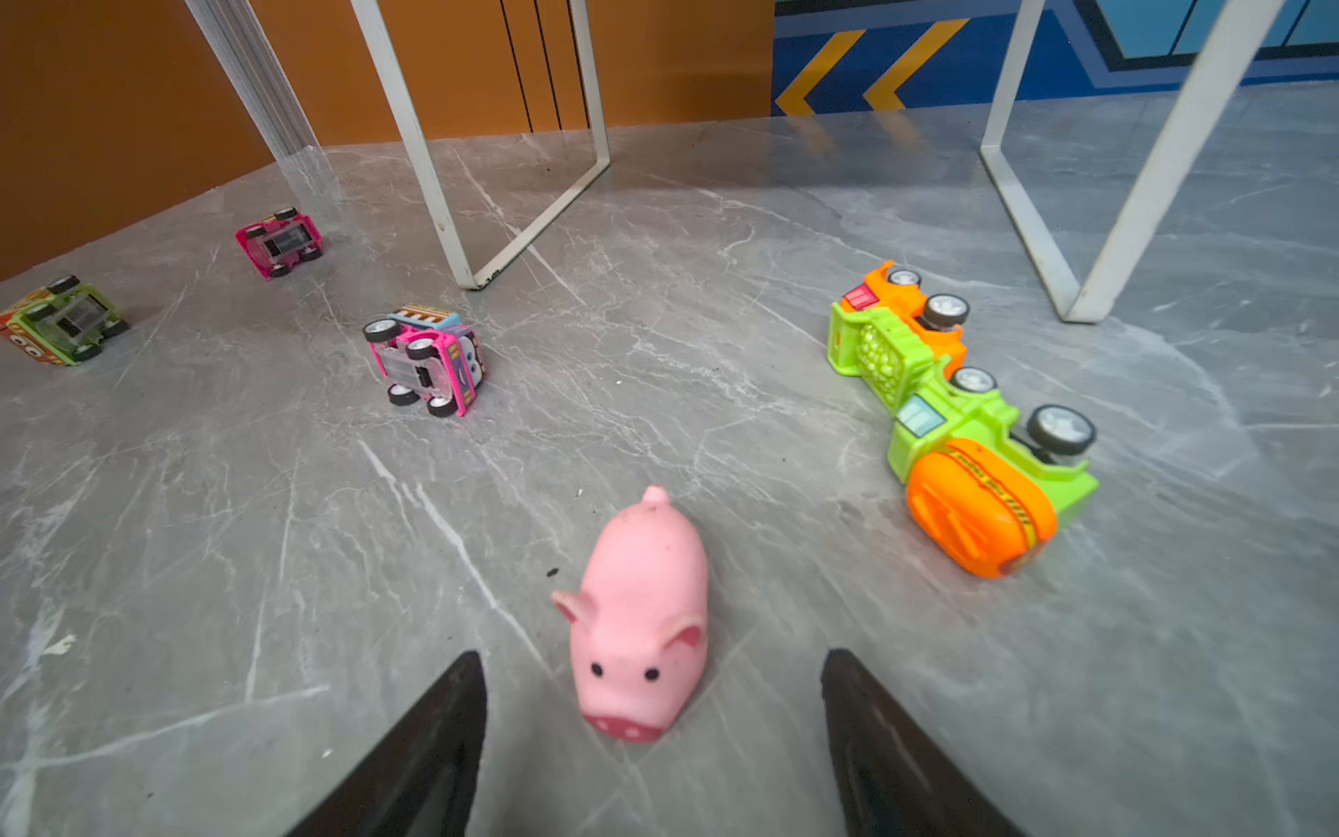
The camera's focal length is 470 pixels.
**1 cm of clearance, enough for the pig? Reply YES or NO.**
NO

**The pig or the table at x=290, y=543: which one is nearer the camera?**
the pig

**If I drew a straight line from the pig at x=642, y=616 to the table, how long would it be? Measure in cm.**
12.8 cm

